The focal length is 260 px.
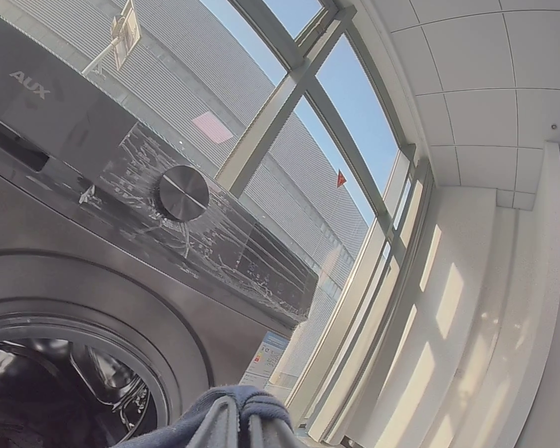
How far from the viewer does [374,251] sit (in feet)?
7.315

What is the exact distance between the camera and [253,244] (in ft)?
1.111

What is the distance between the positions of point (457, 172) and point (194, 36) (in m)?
2.757

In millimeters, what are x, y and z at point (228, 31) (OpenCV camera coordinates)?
(-222, -983, 1145)

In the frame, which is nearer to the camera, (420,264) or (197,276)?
(197,276)

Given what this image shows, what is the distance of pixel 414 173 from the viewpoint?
263.2 cm

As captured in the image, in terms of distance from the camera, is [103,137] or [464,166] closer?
[103,137]

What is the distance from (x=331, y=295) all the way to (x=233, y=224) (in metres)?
1.894

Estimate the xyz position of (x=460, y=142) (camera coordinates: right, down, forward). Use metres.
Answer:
(1.726, -0.804, 2.227)

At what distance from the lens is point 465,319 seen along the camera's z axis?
79.36 inches

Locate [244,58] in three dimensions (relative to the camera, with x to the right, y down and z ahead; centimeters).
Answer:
(-15.9, -86.3, 123.2)

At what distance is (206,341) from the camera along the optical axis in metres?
0.300

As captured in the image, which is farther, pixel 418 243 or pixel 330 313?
pixel 418 243

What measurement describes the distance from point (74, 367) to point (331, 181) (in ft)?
5.699

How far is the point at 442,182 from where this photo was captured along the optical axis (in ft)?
9.147

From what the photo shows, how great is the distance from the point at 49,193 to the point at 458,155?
304.3cm

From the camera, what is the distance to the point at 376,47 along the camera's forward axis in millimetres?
1838

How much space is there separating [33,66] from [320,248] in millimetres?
1789

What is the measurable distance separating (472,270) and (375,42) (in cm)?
214.7

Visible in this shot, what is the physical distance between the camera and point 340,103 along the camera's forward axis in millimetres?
1753

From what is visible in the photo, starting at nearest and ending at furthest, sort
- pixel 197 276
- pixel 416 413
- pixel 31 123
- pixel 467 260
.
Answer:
pixel 31 123, pixel 197 276, pixel 416 413, pixel 467 260

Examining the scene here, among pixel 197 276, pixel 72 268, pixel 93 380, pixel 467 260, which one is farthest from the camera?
pixel 467 260

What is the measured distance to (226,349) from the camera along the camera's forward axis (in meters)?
0.322
